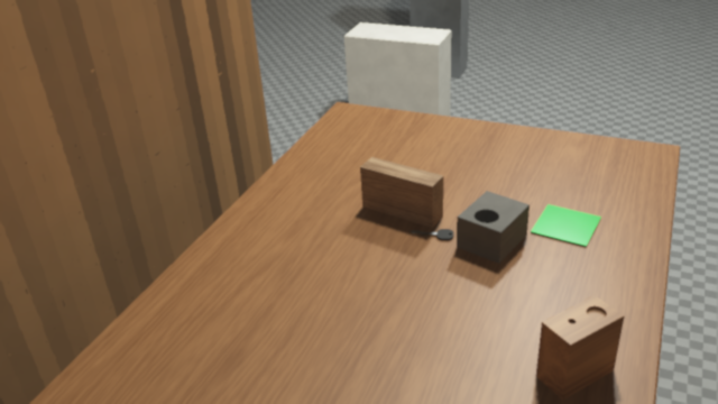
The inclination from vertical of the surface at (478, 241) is 0°.
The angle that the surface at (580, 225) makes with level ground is 0°.
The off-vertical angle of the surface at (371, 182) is 0°.
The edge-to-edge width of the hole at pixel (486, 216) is 0.029 meters.
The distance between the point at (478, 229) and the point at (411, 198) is 0.107 meters.
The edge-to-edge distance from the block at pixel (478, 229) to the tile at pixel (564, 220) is 0.006 meters.
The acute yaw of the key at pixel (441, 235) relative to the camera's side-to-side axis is 12°.
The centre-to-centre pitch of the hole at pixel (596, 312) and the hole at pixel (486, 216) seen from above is 0.213 meters.
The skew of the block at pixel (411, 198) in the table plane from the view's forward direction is 55°.
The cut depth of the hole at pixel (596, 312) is 0.004 meters.
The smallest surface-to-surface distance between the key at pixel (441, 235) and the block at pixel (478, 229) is 0.013 meters.
